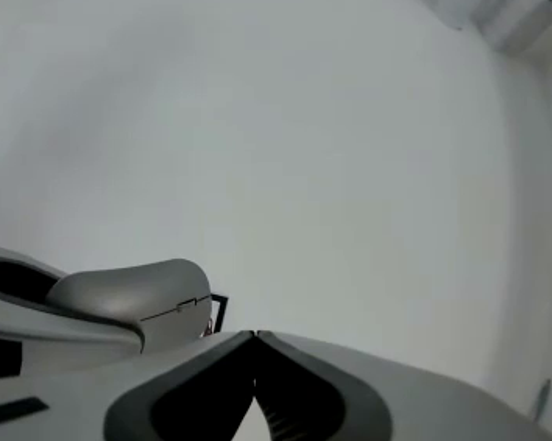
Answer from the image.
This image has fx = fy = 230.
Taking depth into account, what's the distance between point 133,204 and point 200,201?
About 197 mm apart.
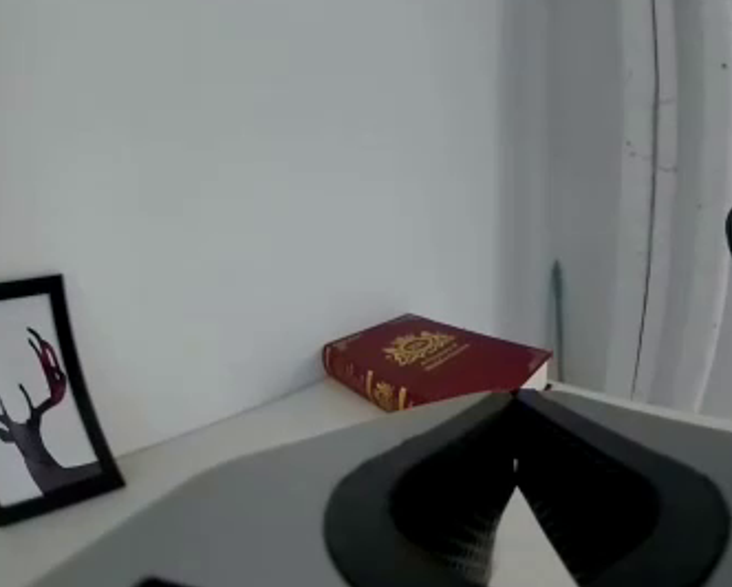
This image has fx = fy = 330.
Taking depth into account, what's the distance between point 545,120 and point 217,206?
About 903 mm apart.
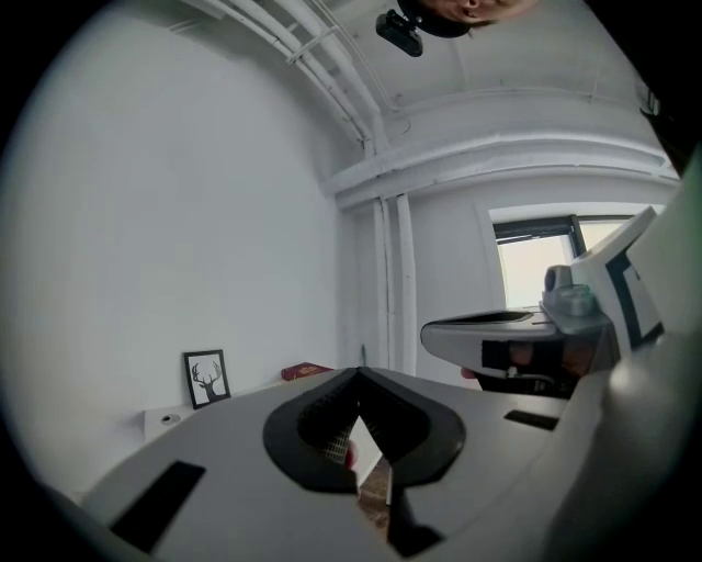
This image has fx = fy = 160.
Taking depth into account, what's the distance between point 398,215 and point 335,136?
About 1199 mm apart.
